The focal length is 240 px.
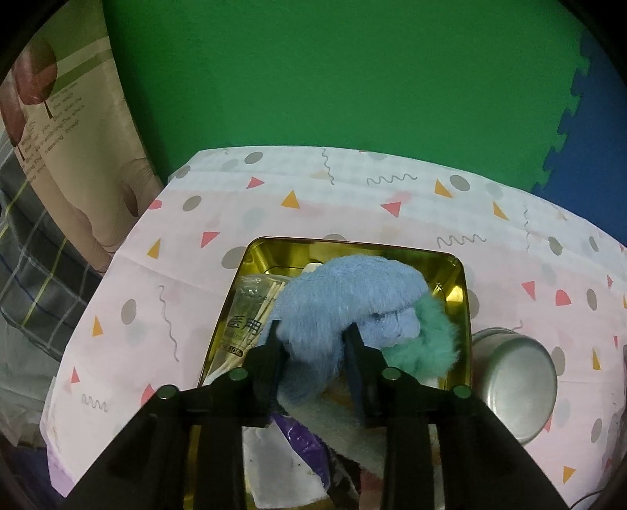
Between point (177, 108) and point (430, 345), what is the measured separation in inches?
21.26

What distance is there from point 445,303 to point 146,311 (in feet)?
0.99

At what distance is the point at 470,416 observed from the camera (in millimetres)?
53

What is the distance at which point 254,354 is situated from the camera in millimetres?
92

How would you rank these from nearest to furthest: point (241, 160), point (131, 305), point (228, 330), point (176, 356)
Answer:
point (228, 330), point (176, 356), point (131, 305), point (241, 160)

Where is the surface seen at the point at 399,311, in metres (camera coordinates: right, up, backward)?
(0.048, -0.025, -0.127)

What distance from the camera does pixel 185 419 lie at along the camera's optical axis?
6.0cm

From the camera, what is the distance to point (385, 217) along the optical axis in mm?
257

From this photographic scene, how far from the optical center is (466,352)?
0.422 feet

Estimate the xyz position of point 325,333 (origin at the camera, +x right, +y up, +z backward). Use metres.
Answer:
(0.006, -0.029, -0.104)

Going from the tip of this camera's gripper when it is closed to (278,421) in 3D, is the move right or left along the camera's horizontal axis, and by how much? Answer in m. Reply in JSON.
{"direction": "left", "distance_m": 0.019}

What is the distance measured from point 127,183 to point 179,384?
0.42 meters

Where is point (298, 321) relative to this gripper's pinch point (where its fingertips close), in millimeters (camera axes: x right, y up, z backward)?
(-6, 10, 24)

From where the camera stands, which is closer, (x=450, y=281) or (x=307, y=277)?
(x=307, y=277)

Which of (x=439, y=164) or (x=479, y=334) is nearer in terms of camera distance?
(x=479, y=334)

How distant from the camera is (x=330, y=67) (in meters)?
0.24

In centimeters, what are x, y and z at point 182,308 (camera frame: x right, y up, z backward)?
(-13.5, -4.3, -22.2)

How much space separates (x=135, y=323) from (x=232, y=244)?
151 millimetres

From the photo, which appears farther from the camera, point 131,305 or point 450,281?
point 131,305

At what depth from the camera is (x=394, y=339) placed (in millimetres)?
125

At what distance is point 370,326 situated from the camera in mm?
121

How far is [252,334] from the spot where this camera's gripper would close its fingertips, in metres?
0.04

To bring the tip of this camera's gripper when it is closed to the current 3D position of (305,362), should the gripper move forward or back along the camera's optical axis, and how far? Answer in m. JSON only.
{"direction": "back", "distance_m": 0.031}

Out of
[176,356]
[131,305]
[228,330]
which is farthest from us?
[131,305]

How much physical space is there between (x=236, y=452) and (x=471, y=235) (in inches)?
11.15

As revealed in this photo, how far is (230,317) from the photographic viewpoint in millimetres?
160

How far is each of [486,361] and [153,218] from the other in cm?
44.3
